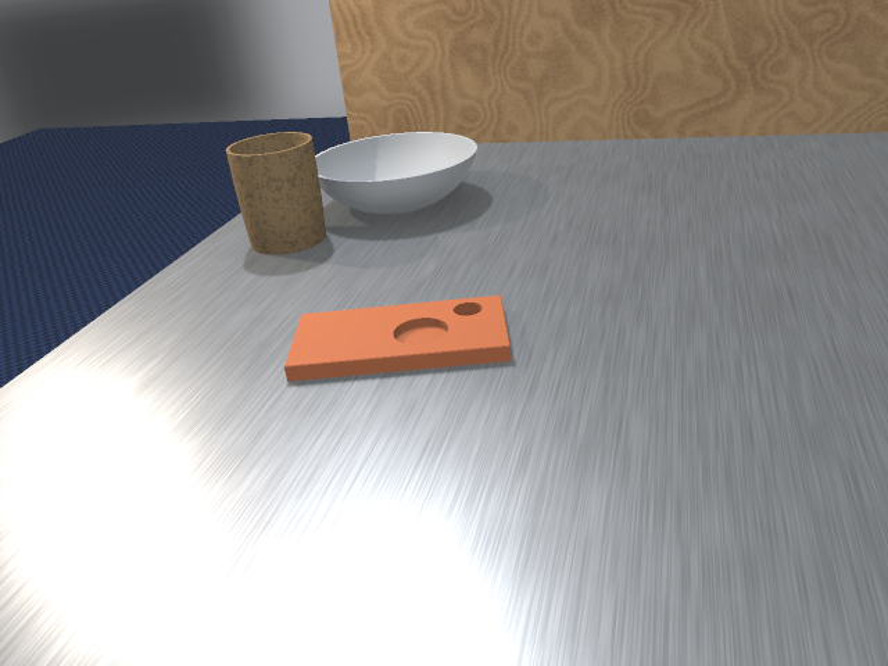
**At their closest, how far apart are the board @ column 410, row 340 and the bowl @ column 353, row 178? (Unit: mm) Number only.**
156

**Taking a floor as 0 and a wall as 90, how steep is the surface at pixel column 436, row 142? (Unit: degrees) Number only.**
67

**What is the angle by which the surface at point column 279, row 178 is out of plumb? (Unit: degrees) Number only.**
1

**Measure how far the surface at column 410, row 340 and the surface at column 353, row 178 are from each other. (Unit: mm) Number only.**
301

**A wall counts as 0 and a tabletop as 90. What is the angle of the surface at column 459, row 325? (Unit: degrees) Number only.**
90

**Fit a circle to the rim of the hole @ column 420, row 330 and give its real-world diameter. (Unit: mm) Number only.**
32

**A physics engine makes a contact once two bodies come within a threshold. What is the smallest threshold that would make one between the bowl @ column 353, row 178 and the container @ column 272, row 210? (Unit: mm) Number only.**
6

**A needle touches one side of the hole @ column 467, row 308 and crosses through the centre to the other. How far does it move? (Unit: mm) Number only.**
17

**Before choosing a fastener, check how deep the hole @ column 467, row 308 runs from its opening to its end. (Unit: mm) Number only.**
7

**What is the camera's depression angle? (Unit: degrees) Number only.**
28

